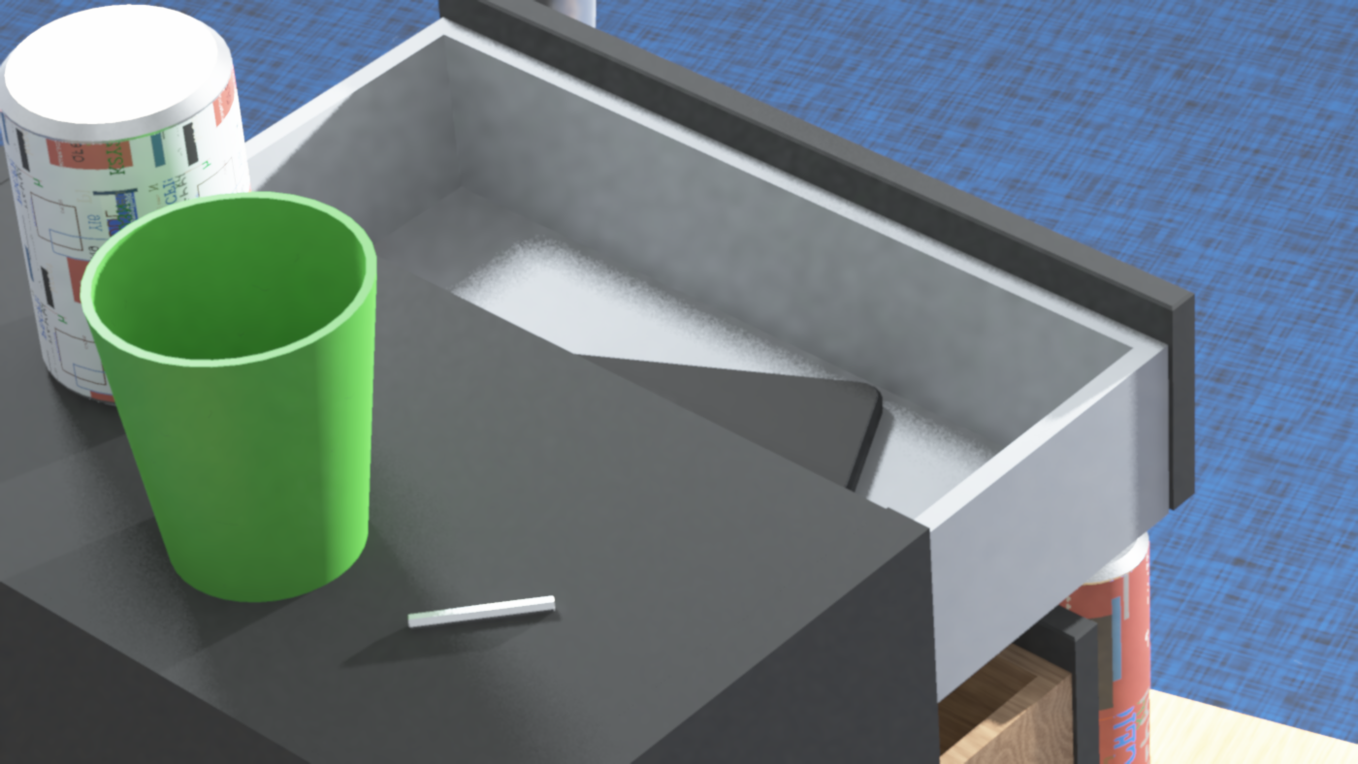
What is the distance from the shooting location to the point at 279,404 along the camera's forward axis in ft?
4.588

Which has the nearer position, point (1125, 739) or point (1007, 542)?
point (1007, 542)

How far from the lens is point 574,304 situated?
173.8 centimetres

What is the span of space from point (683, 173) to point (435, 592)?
297mm

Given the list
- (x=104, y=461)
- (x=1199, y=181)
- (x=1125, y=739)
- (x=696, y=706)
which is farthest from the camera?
(x=1199, y=181)

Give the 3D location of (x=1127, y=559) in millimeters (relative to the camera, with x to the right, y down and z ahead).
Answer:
(179, 71, 1922)

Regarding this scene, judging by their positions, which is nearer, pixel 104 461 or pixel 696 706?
pixel 696 706

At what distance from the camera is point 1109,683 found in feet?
6.398

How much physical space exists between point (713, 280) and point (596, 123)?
0.070 m

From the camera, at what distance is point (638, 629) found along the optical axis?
1431 mm

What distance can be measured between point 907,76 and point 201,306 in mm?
2419

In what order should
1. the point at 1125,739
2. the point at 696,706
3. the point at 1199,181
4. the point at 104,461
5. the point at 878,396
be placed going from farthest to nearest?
1. the point at 1199,181
2. the point at 1125,739
3. the point at 878,396
4. the point at 104,461
5. the point at 696,706

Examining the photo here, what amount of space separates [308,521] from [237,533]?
22 mm

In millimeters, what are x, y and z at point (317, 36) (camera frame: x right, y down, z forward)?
(-297, -285, 3955)

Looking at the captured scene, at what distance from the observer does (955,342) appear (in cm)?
164.6

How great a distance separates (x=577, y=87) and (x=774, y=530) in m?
0.311

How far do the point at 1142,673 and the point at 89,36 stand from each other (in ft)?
2.068

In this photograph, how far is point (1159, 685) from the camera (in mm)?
3243

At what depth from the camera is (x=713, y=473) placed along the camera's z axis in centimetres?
148.9

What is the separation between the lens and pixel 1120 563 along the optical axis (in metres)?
1.920

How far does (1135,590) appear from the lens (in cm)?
193.0

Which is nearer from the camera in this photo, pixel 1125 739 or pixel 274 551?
pixel 274 551

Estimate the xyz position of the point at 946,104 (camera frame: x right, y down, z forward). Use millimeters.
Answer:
(212, -221, 3816)
